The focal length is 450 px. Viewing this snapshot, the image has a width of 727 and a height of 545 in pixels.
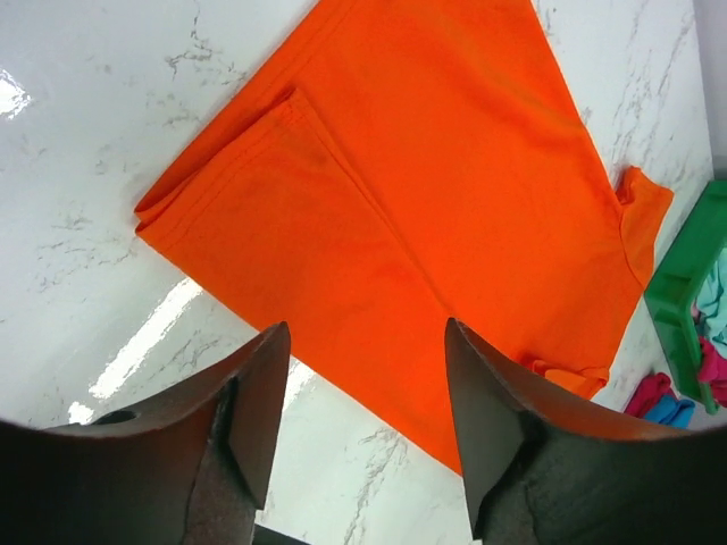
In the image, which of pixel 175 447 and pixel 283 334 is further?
pixel 283 334

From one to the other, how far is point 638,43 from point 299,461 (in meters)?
0.530

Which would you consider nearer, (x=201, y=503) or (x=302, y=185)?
(x=201, y=503)

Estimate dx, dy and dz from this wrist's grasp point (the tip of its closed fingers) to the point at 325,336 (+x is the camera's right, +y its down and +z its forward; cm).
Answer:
(-3.0, 2.6, 17.1)

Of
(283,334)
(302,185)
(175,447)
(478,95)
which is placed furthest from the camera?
(478,95)

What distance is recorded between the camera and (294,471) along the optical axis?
1.117ft

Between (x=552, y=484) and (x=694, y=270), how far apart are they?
0.677m

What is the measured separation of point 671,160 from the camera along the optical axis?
1.891 feet

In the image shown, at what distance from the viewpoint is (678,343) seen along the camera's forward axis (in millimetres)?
664

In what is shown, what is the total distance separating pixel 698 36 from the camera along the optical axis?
0.538 metres

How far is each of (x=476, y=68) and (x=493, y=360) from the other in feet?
0.980

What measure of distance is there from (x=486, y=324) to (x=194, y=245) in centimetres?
28.1

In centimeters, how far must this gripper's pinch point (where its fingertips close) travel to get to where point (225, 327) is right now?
15.7

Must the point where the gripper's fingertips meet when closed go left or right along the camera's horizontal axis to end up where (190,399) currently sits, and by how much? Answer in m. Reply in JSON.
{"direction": "left", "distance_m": 0.032}

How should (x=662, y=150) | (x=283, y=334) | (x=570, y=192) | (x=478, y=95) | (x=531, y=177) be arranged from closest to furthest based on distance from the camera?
(x=283, y=334)
(x=478, y=95)
(x=531, y=177)
(x=570, y=192)
(x=662, y=150)

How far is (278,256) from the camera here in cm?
28.2

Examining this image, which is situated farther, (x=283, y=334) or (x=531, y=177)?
(x=531, y=177)

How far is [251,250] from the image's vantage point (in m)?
0.270

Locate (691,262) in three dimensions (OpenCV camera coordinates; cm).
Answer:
(44.1, -1.6, 60.4)

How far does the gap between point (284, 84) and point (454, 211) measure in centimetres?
16.9

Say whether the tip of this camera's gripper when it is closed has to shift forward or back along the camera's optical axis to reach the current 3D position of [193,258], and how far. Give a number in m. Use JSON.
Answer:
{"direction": "forward", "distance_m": 0.100}

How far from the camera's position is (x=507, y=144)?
381 mm

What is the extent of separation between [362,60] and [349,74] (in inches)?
0.54

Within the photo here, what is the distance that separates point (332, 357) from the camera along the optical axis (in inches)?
12.92

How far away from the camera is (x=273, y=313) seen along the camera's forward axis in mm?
291

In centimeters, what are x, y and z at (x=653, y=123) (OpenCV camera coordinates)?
(33.9, -18.1, 52.5)

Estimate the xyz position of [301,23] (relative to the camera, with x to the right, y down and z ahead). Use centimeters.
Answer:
(-3.9, -14.6, 25.6)
